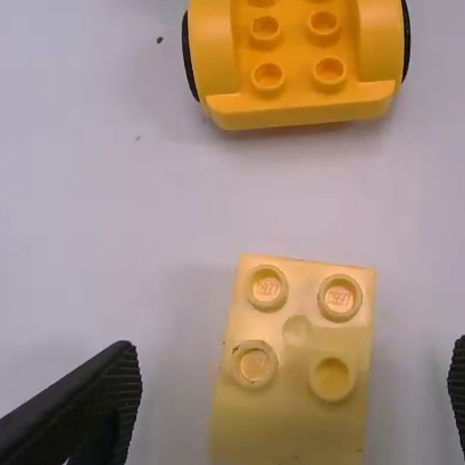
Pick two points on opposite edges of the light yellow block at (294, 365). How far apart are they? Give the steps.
Physical size ≈ 3.0 cm
Opposite edges: (221, 359), (368, 373)
Size in the image = √((368 − 221)² + (373 − 359)²) = 148 px
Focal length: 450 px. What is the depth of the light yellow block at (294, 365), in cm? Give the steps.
Distance = focal length × physical size / size in the image = 450 × 3.0 / 148 = 9.1 cm
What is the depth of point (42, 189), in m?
0.13
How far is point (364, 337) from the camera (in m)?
0.09
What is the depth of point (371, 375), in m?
0.11
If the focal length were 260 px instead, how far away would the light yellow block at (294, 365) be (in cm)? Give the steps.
Distance = focal length × physical size / size in the image = 260 × 3.0 / 148 = 5.3 cm
